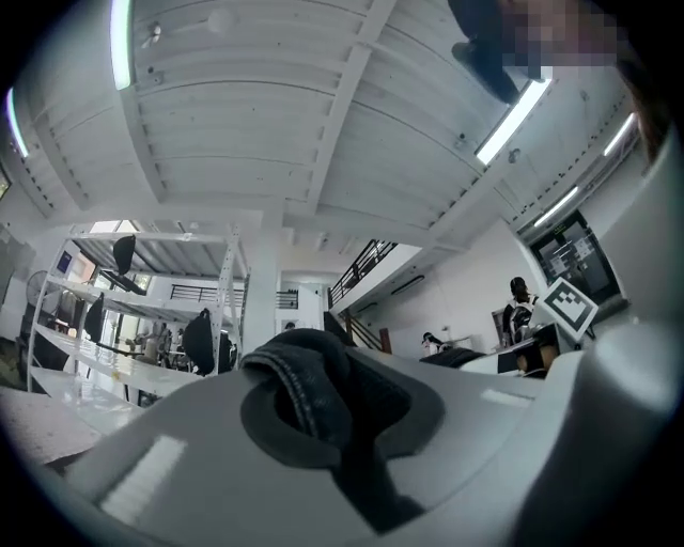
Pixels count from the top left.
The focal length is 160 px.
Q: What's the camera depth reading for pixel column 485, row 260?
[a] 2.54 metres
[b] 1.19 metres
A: [a] 2.54 metres
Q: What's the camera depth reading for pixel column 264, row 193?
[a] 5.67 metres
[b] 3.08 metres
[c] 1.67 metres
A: [c] 1.67 metres
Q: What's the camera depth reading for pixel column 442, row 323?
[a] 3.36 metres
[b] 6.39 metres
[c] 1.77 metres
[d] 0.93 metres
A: [a] 3.36 metres
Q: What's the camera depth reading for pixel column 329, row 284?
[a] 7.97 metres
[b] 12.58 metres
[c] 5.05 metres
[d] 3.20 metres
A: [a] 7.97 metres
